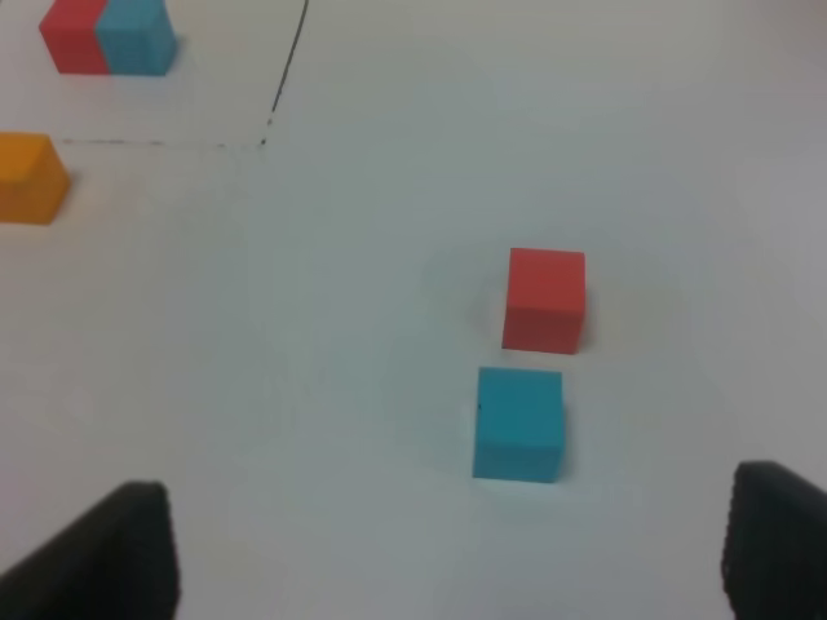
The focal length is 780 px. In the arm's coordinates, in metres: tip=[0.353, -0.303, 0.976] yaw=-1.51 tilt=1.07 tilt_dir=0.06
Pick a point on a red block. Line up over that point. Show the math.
Red block: pixel (543, 301)
Spot straight below the gripper: below the image
Offset right in the image ≈ 0.062 m
Offset up in the image ≈ 0.194 m
Image right, in the arm's axes = (cos(yaw), sin(yaw)) = (cos(-1.51), sin(-1.51)) = (0.061, -0.998)
Image up, in the arm's axes = (-sin(yaw), cos(yaw)) = (0.998, 0.061)
Move = offset right * image right + offset up * image up = 0.062 * (0.061, -0.998) + 0.194 * (0.998, 0.061) = (0.197, -0.050) m
Target = tip + move = (0.353, -0.303) + (0.197, -0.050) = (0.550, -0.353) m
Length of the move = sqrt(0.197^2 + (-0.050)^2) = 0.203 m
Lined up before moving (within 0.02 m)? 0.203 >= 0.02, so no
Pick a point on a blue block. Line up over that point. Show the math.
Blue block: pixel (517, 424)
Spot straight below the gripper: below the image
Offset right in the image ≈ 0.044 m
Offset up in the image ≈ 0.128 m
Image right, in the arm's axes = (cos(yaw), sin(yaw)) = (cos(-1.51), sin(-1.51)) = (0.061, -0.998)
Image up, in the arm's axes = (-sin(yaw), cos(yaw)) = (0.998, 0.061)
Move = offset right * image right + offset up * image up = 0.044 * (0.061, -0.998) + 0.128 * (0.998, 0.061) = (0.130, -0.036) m
Target = tip + move = (0.353, -0.303) + (0.130, -0.036) = (0.483, -0.339) m
Length of the move = sqrt(0.130^2 + (-0.036)^2) = 0.135 m
Lined up before moving (within 0.02 m)? 0.135 >= 0.02, so no
